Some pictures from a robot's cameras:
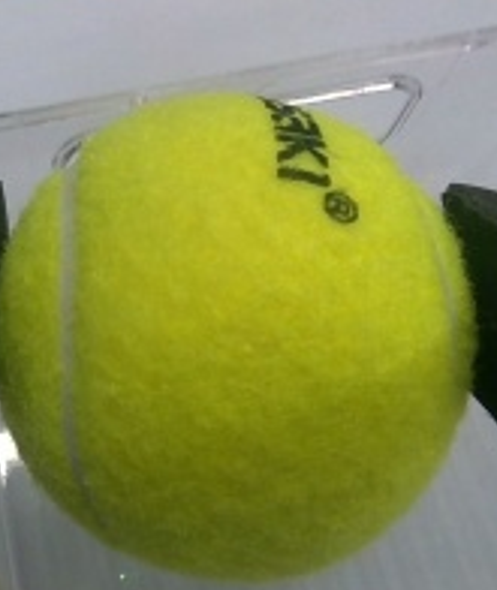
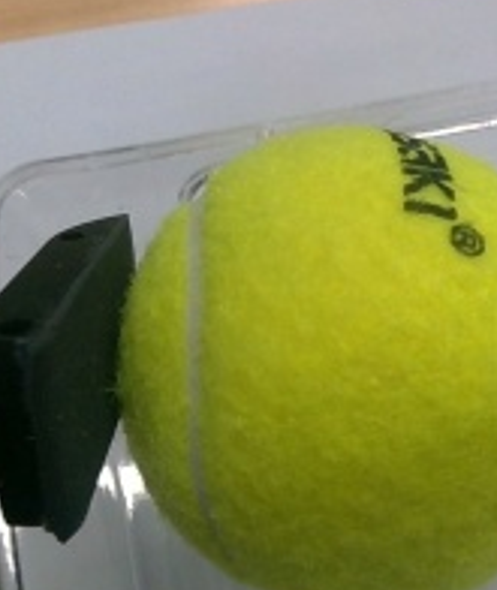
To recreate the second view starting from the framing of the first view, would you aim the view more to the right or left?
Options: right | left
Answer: left
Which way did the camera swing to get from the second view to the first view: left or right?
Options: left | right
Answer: right
